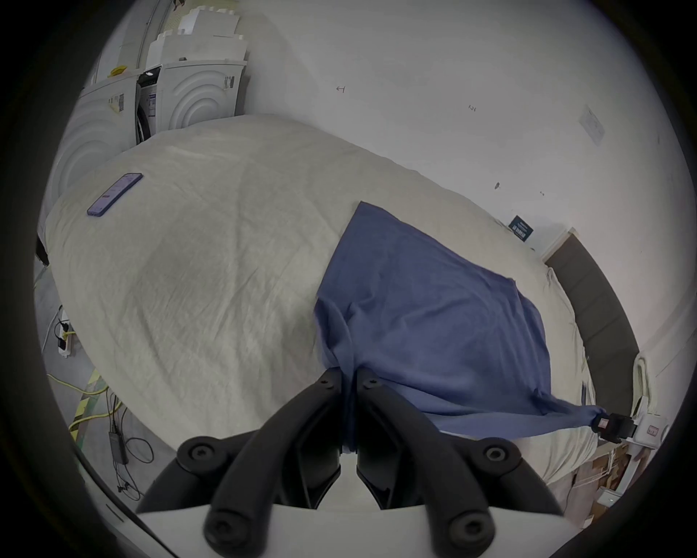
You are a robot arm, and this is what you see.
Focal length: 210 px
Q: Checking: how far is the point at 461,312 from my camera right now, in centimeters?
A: 35.0
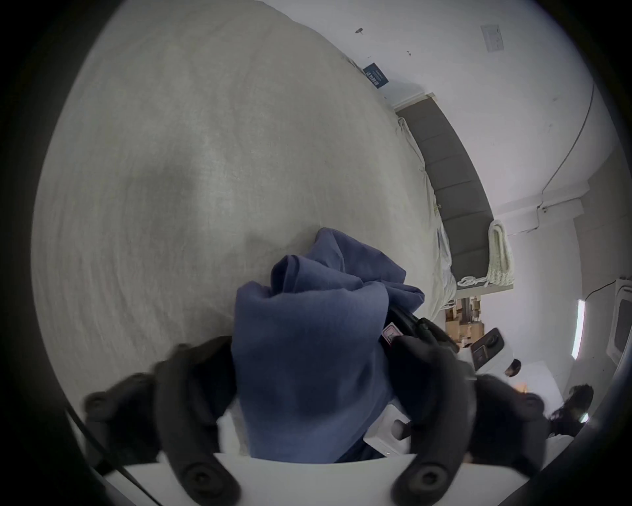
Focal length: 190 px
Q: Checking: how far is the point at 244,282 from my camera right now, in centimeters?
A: 10.6
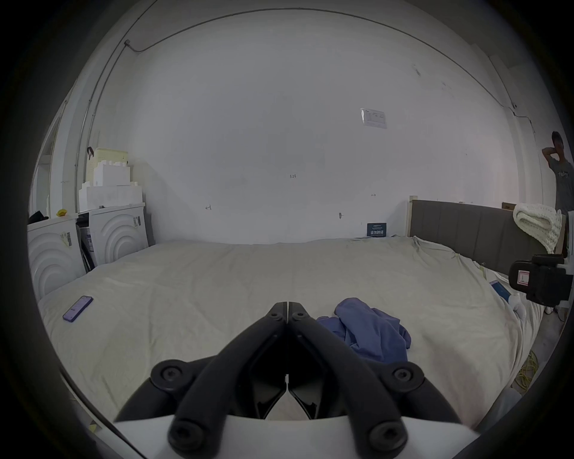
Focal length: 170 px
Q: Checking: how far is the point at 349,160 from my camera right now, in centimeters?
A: 111.8
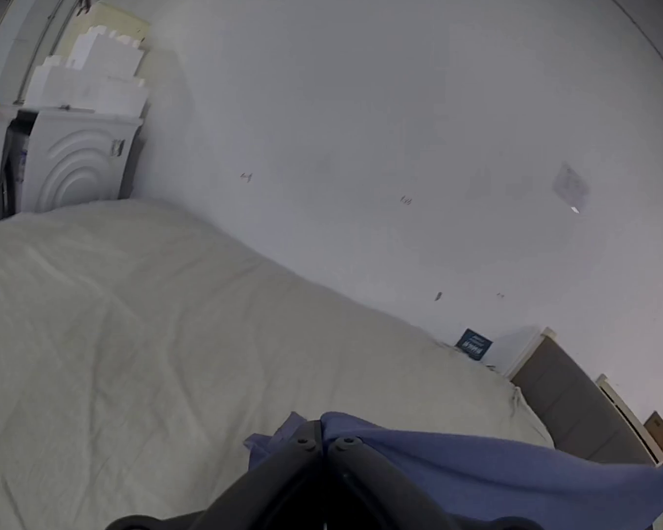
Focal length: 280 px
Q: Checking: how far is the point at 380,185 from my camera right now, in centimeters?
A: 108.4
